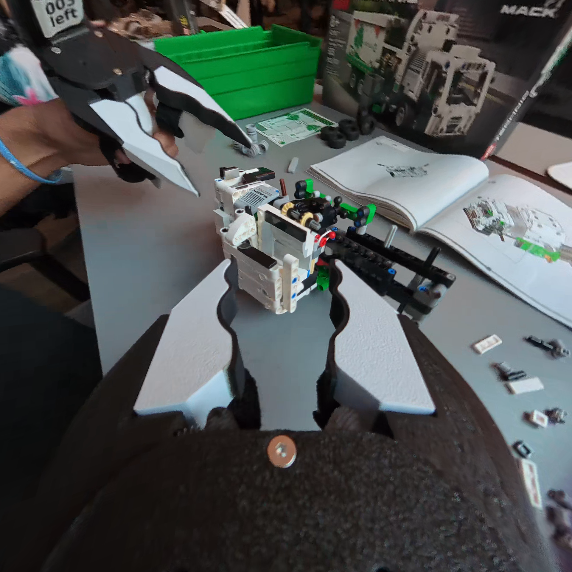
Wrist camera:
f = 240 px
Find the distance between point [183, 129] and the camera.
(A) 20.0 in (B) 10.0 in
(B)
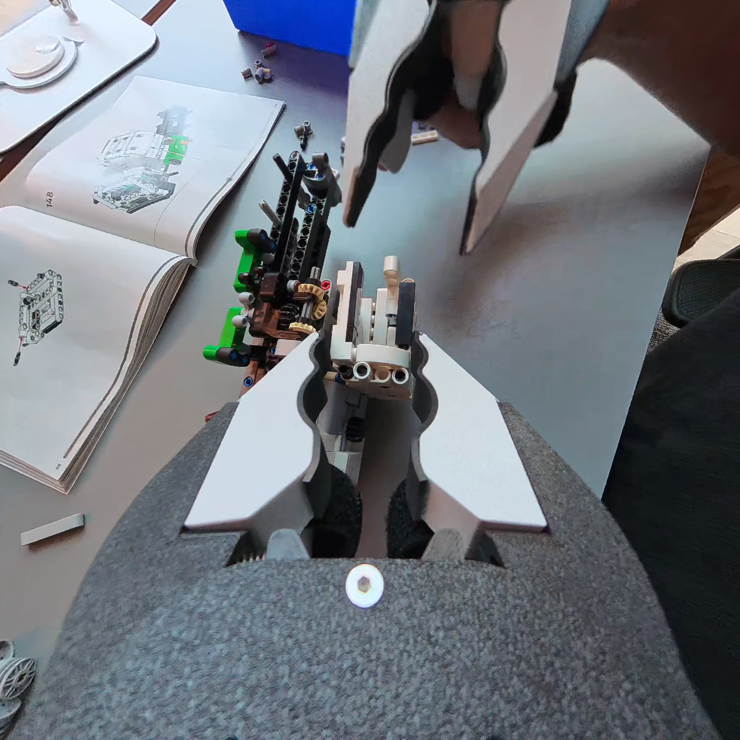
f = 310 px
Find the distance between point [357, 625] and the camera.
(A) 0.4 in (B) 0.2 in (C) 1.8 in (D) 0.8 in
(C)
